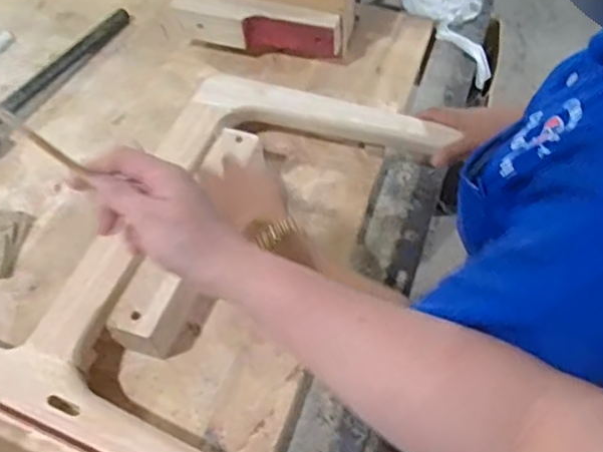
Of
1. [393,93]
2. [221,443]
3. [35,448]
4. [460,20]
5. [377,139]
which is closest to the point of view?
[35,448]

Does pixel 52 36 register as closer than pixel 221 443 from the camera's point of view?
No

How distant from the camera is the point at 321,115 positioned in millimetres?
773

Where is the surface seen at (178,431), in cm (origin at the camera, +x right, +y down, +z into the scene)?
(-11.9, 20.4, 61.7)

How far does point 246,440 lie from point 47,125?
0.508 m

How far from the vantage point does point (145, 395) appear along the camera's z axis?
2.089 feet

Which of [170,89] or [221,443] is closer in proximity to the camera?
[221,443]

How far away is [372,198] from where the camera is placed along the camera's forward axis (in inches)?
30.82

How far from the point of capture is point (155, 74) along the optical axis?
907 millimetres

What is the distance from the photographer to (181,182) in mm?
413

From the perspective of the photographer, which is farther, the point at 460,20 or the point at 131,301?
the point at 460,20

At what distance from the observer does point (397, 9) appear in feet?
3.223

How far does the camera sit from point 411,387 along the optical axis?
343mm

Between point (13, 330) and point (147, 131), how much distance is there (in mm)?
301

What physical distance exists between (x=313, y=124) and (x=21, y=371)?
42.4 cm

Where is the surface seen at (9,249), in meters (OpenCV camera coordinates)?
(-0.334, 0.026, 0.742)

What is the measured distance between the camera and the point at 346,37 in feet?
2.911

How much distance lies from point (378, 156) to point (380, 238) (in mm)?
117

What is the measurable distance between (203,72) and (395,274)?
42.2 cm

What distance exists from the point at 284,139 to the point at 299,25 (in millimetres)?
176

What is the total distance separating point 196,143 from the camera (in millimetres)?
751

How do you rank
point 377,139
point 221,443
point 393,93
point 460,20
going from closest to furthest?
point 221,443 < point 377,139 < point 393,93 < point 460,20

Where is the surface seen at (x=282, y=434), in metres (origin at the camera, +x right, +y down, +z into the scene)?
(-0.017, 0.208, 0.610)
